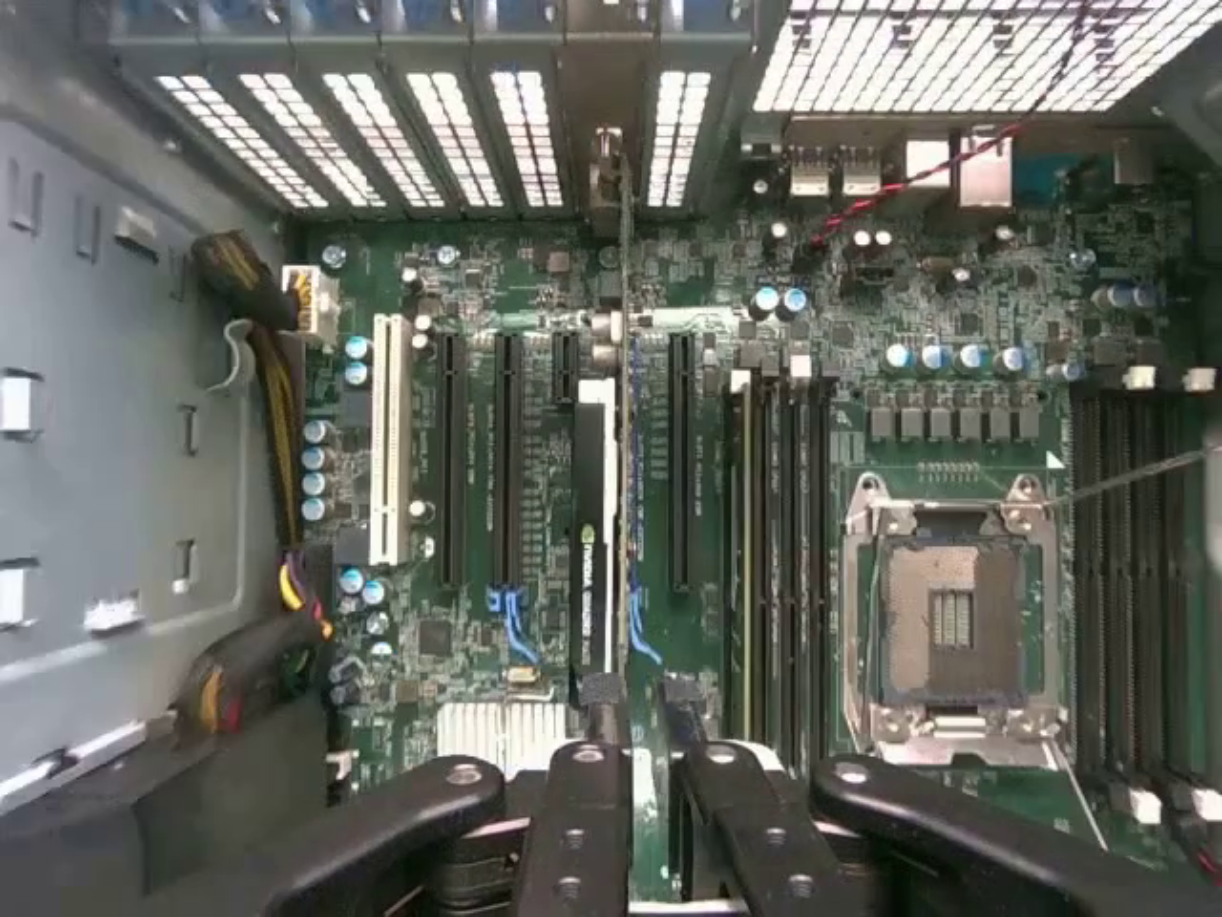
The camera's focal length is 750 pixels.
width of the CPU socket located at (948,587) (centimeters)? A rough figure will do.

8 centimeters

